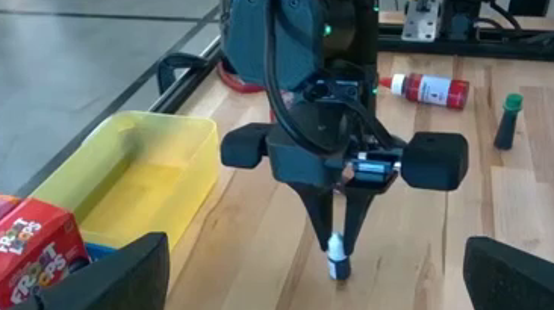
In which lateral direction, left or right, does the tiny white-capped bottle seen at (338,260) sit relative to the gripper? Tell me briefly.

My answer: right.

To point my fingers straight at the tiny white-capped bottle seen at (338,260), up or down in my image? Tell me briefly.

Down, in the image.

